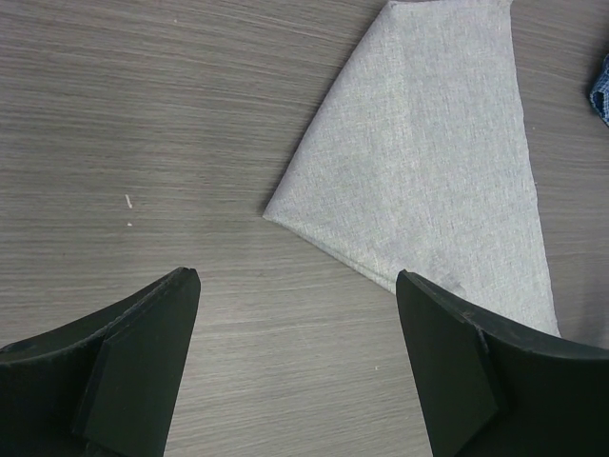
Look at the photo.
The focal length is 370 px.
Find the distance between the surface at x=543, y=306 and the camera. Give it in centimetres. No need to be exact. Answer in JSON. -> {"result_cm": 45}
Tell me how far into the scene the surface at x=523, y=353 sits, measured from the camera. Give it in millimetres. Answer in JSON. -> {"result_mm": 65}
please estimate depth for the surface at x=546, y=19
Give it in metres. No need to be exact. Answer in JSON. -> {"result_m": 0.44}
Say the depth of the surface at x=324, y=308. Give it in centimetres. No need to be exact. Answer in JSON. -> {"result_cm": 35}
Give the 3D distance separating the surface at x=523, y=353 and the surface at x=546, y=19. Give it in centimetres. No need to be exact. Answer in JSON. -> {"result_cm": 52}
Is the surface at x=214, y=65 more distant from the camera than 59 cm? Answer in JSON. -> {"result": false}
